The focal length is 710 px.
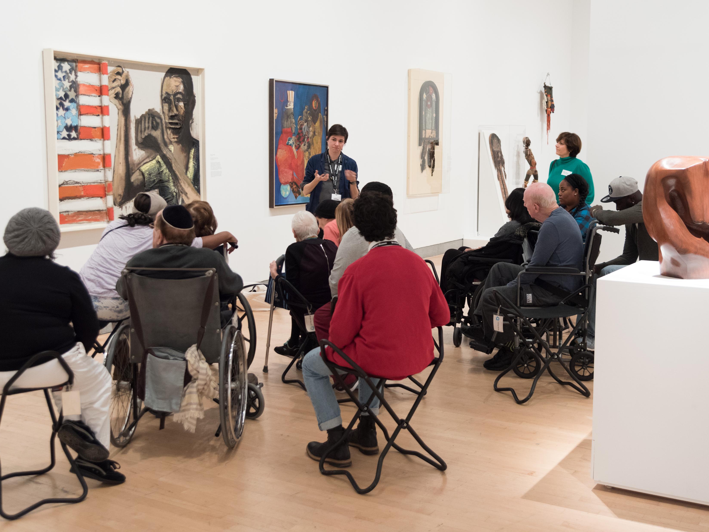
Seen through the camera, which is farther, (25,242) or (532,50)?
(532,50)

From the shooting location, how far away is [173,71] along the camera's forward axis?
6.78 m

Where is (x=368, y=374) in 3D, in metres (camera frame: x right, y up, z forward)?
(0.07, -0.50, 3.27)

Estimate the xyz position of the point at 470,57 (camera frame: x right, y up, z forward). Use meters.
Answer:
(1.97, 3.55, 12.19)

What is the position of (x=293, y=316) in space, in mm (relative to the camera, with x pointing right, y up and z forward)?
(-411, -341, 4812)

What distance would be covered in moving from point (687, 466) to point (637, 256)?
9.01 ft

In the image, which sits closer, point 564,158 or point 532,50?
point 564,158

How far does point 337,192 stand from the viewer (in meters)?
7.44

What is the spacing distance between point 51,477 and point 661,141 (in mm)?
6090

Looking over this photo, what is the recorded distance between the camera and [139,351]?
346 cm

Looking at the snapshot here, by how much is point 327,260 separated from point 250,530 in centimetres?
206

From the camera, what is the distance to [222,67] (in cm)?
736

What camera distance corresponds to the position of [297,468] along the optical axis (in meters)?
3.49

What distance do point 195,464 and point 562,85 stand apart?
1452cm

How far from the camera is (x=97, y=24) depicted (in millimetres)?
6072

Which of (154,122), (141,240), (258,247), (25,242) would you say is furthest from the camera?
(258,247)

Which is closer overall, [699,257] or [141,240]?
[699,257]

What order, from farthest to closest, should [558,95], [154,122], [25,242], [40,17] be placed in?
[558,95], [154,122], [40,17], [25,242]

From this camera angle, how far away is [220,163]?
7.43 metres

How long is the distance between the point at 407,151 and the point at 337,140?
11.9 feet

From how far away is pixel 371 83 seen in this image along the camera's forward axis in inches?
380

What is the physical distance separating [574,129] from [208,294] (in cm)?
1459

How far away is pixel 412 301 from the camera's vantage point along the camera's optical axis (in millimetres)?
3206
